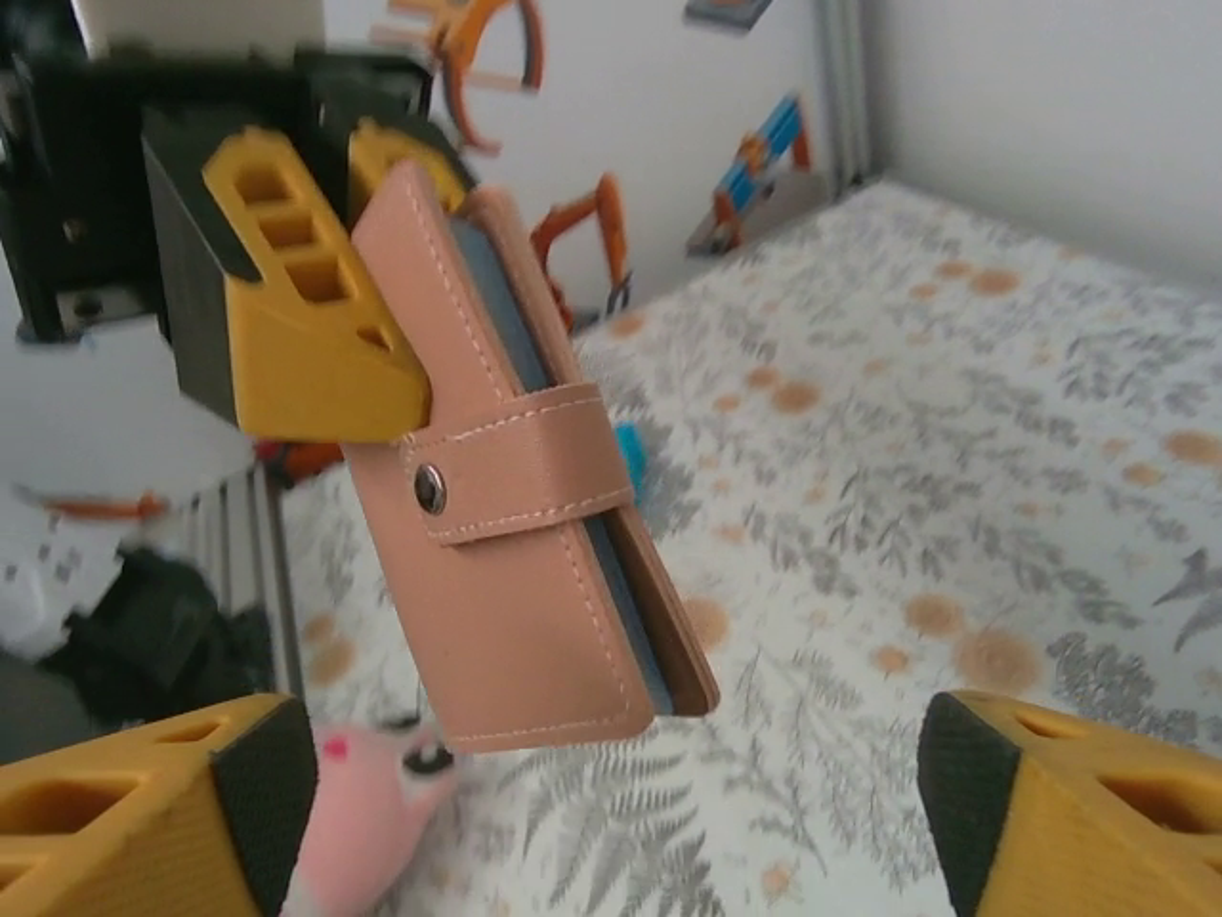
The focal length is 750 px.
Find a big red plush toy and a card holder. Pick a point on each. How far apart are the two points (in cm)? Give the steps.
Big red plush toy: at (384, 778), depth ~ 38.6 cm
Card holder: at (531, 591), depth ~ 13.3 cm
Offset across the image ~ 17.6 cm
Depth offset = 38.6 - 13.3 = 25.3 cm
Straight-line distance = sqrt(offset across the image**2 + depth offset**2) = sqrt(17.6**2 + 25.3**2) = 30.8 cm
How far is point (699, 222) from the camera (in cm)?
84.8
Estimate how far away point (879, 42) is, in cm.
80.6
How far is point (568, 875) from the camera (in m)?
0.390
